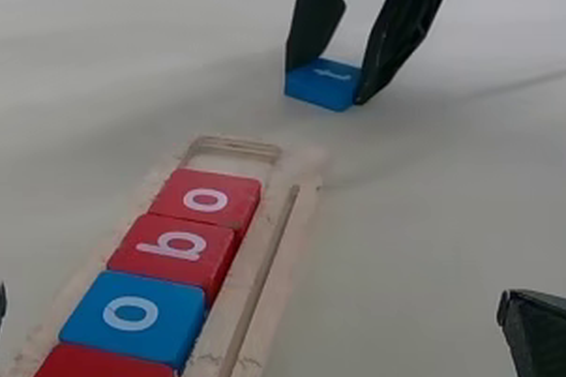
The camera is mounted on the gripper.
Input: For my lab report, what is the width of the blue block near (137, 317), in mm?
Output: 34 millimeters
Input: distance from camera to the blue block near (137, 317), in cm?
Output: 19.7 centimeters
